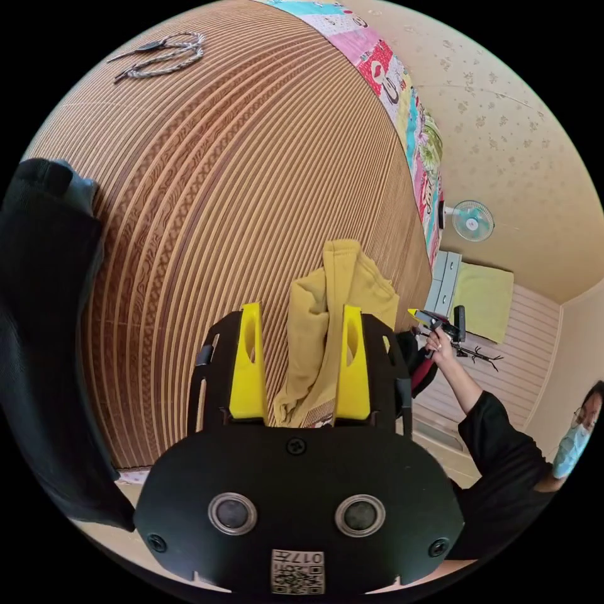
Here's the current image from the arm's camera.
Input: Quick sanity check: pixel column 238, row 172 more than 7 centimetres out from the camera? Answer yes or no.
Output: yes
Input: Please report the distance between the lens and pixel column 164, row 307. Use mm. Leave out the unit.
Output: 135
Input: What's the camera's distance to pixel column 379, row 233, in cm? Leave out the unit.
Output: 38.6
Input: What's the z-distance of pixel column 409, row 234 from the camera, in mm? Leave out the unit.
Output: 591
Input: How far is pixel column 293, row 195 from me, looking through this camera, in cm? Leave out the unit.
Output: 19.4
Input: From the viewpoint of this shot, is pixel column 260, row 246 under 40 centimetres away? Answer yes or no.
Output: yes
